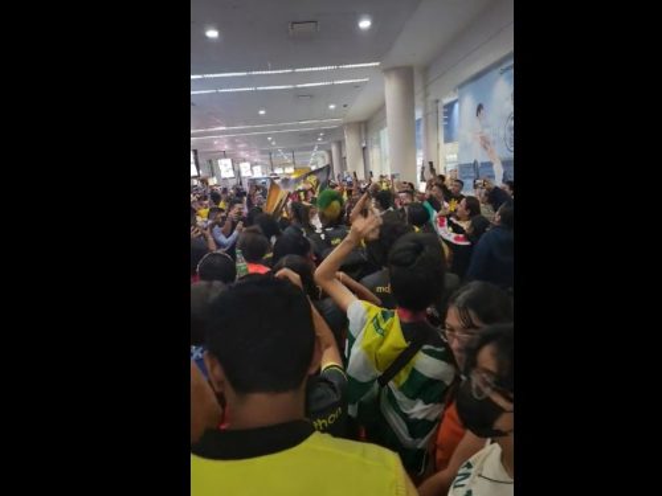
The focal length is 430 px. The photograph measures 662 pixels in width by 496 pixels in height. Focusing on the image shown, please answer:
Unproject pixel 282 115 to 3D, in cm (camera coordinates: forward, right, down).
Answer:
(628, -70, -193)

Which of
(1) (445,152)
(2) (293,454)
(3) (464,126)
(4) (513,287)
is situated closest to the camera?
(2) (293,454)

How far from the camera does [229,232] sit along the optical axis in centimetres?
216

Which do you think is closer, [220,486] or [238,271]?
[220,486]

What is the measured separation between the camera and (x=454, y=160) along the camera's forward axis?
530 cm

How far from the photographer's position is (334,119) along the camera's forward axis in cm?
826

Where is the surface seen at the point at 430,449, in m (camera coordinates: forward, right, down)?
(0.85, 0.20, 0.41)

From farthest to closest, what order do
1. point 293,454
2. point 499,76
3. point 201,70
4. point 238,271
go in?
point 499,76
point 201,70
point 238,271
point 293,454

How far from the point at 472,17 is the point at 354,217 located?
357 centimetres

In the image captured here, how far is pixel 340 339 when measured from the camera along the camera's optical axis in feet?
3.53

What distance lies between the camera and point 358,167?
1170 centimetres

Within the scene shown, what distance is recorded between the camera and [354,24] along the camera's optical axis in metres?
2.80

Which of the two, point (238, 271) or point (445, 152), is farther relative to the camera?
point (445, 152)

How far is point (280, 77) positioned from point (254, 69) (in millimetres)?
805

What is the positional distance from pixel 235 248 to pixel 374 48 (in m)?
2.52

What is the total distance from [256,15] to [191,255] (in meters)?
1.50

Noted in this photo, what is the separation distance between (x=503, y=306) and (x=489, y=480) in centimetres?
32

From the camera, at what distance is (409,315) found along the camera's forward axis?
2.90 feet

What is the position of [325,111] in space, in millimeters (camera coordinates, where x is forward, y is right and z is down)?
(6877, -94, -2189)

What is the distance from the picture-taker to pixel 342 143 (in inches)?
651

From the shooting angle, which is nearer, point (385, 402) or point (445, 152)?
point (385, 402)

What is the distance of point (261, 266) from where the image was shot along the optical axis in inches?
53.2

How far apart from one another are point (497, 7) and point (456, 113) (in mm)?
1461
